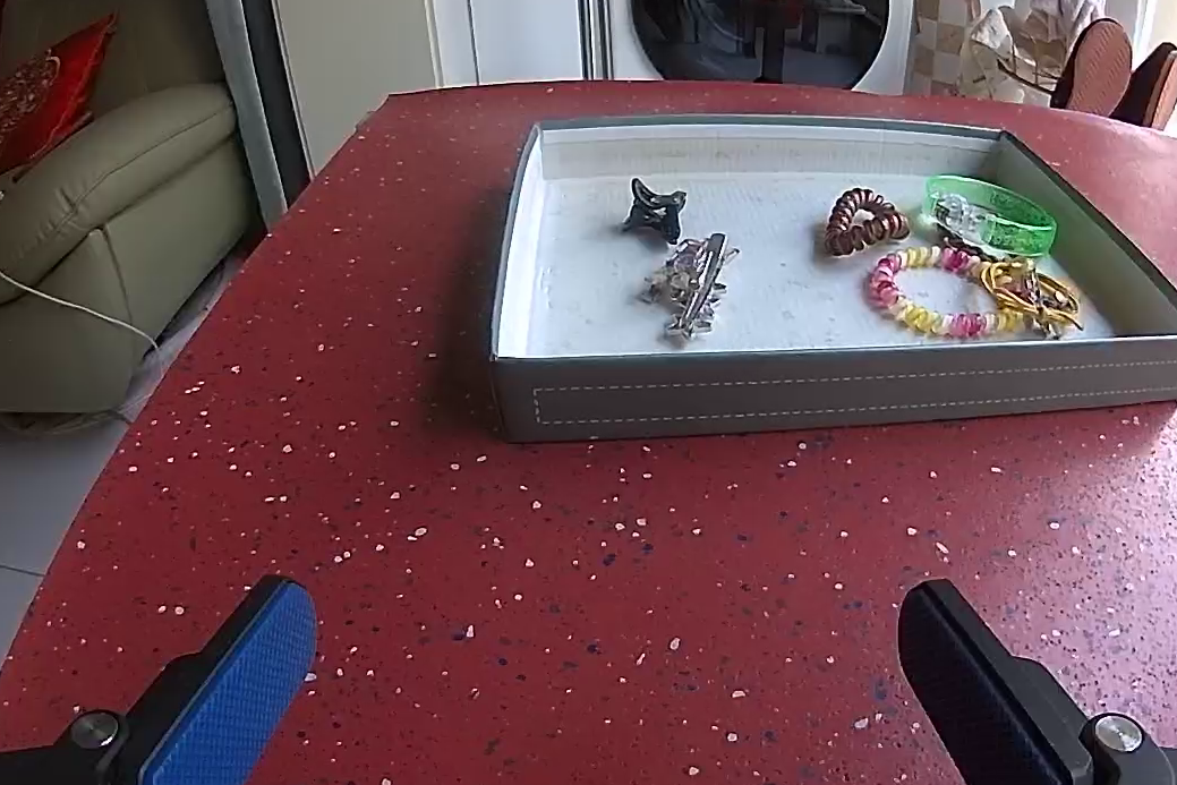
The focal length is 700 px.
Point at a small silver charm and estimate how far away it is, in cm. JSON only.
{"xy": [688, 283], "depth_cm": 28.1}
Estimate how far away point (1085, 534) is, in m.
0.191
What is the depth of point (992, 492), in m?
0.209
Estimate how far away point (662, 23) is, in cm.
120.4
